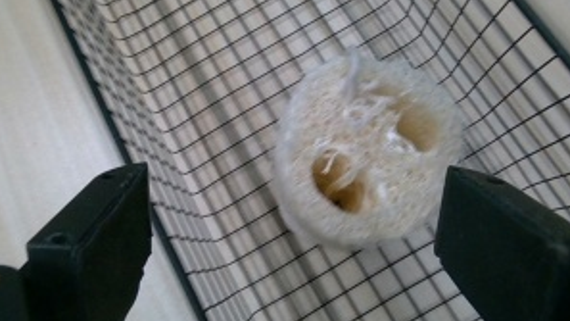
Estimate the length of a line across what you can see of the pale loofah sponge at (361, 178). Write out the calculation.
Physical size ≈ 6.0 cm
Edges: (348, 247), (384, 62)
Size in the image = √((384 − 348)² + (247 − 62)²) = 188 px
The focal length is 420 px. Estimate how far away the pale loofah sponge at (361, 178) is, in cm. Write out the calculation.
Distance from the camera = focal length × physical size / size in the image = 420 × 6.0 / 188 = 13.4 cm
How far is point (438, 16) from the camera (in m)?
0.222
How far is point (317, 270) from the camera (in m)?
0.205
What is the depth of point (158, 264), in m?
0.217
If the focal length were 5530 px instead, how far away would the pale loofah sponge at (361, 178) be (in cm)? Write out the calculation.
Distance from the camera = focal length × physical size / size in the image = 5530 × 6.0 / 188 = 176.5 cm
